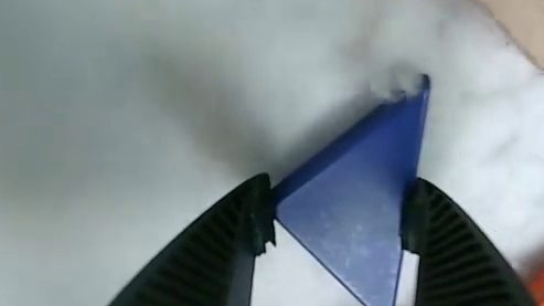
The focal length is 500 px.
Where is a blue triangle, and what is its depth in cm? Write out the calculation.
Pixel: (341, 202)
Endpoints: (285, 180), (403, 199)
Apparent span = sqrt((403 - 285)**2 + (199 - 180)**2) = 120 px
True span ~ 3.1 cm
Distance = focal length * true span / apparent span = 500 * 3.1 / 120 = 12.9 cm
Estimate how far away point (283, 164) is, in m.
0.137
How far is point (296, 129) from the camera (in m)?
0.133
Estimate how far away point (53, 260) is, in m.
0.150
